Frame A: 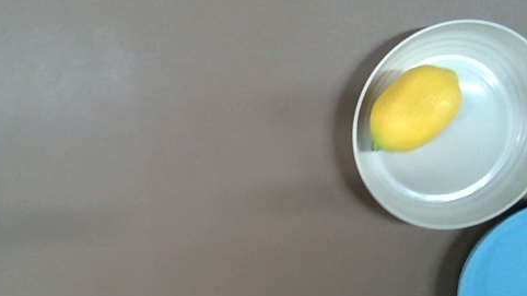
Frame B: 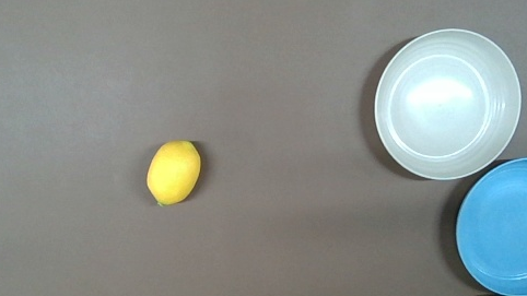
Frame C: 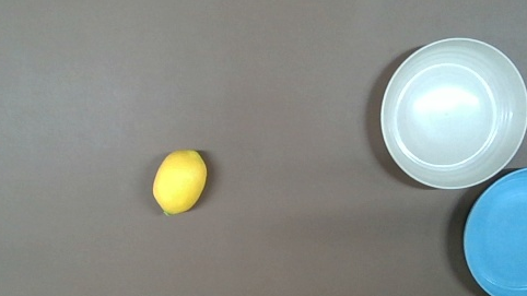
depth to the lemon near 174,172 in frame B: 528mm
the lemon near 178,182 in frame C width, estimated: 68mm
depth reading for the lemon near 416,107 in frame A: 360mm
